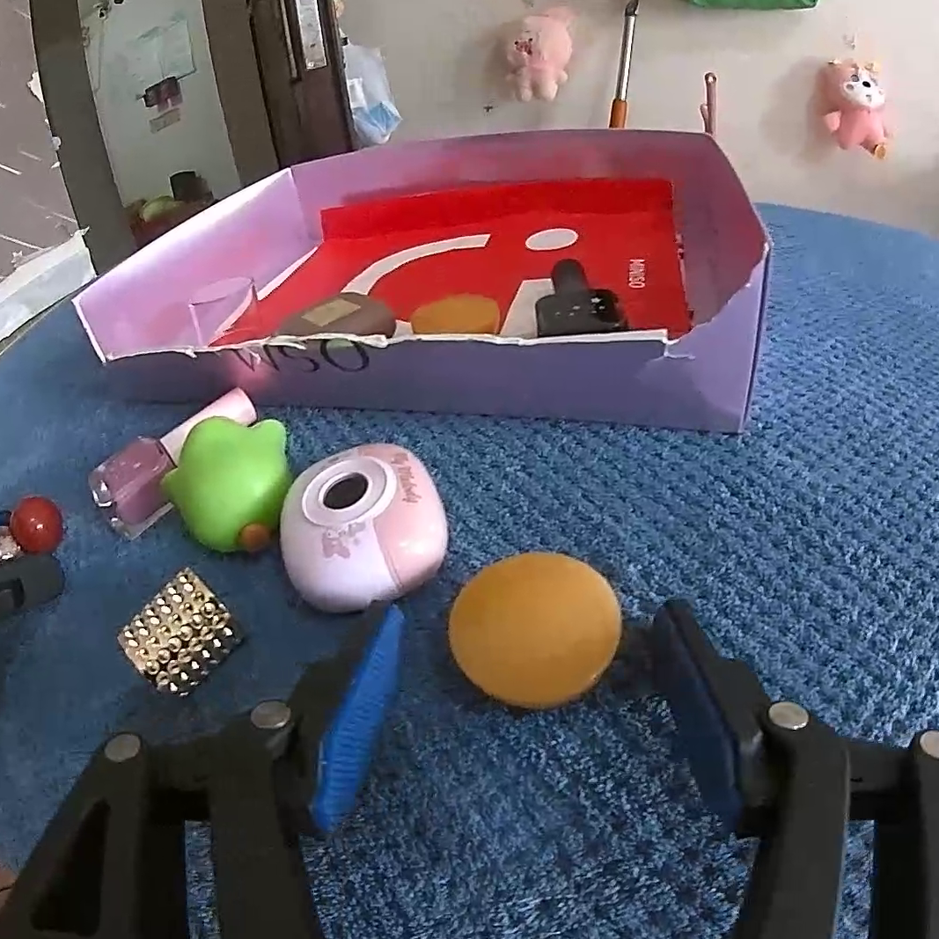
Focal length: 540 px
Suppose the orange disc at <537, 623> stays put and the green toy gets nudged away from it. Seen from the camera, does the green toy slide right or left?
Left
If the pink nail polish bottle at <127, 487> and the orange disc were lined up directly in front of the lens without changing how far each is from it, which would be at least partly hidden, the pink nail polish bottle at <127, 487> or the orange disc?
The pink nail polish bottle
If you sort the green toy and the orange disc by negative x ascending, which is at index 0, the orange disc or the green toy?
The orange disc
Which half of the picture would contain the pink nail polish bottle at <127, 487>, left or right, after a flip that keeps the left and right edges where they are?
Left
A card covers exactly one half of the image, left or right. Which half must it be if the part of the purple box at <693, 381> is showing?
Left
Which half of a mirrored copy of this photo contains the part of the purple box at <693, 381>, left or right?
Left
